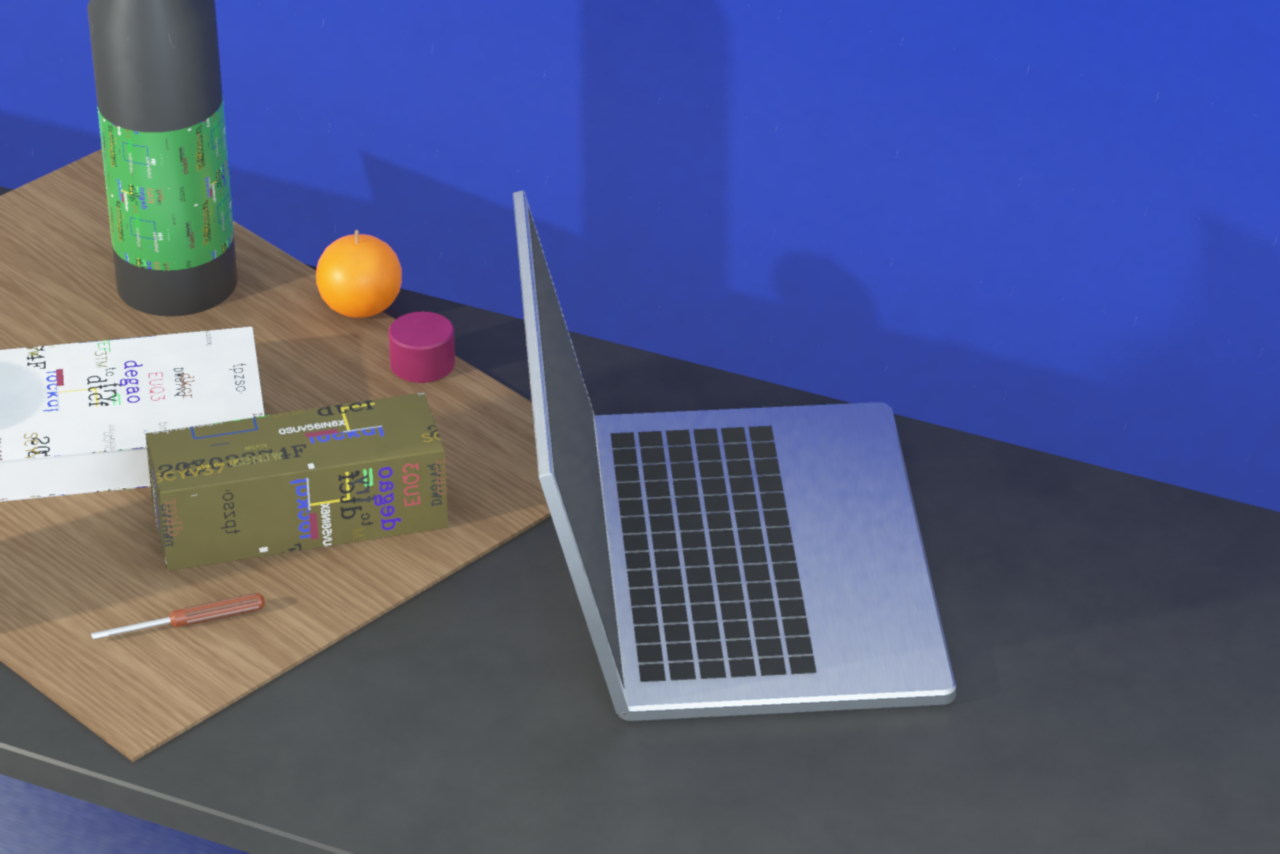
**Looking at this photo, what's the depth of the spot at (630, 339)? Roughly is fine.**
10 feet

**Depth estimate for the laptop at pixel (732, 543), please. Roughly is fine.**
8 feet

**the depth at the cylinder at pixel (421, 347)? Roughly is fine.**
8 feet

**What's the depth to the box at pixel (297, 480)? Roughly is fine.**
8 feet

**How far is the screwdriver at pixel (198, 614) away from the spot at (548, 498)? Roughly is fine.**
1 foot

